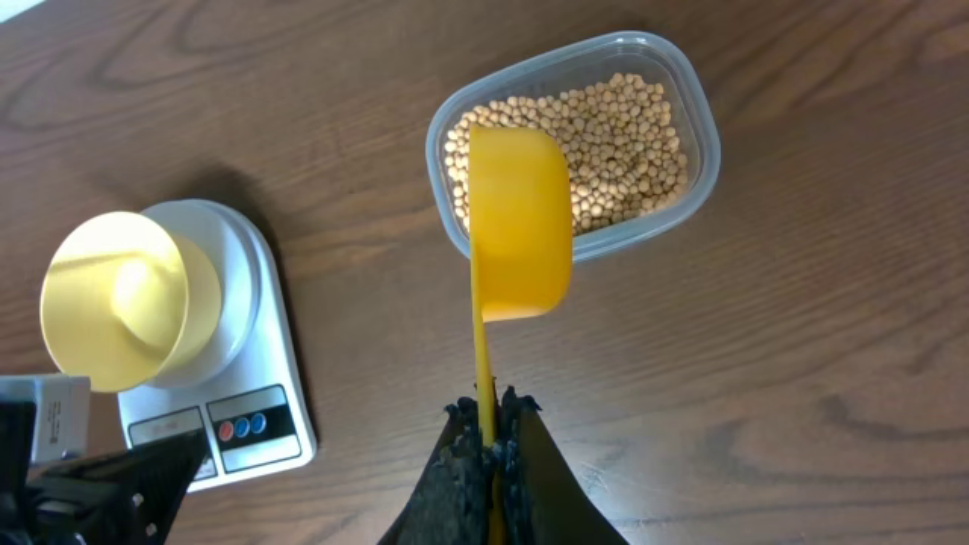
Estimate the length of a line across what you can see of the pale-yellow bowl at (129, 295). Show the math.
Actual size ≈ 12.0 cm
Edges: (50, 265), (200, 348)
Size in the image = √((200 − 50)² + (348 − 265)²) = 171 px
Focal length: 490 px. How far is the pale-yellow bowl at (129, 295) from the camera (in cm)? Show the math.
Distance = focal length × actual size / size in the image = 490 × 12.0 / 171 = 34.4 cm
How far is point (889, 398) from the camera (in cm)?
29.4
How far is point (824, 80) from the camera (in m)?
0.320
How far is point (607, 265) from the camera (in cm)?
33.8
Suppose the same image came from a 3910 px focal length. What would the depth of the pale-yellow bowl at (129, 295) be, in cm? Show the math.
Distance = focal length × actual size / size in the image = 3910 × 12.0 / 171 = 274.4 cm
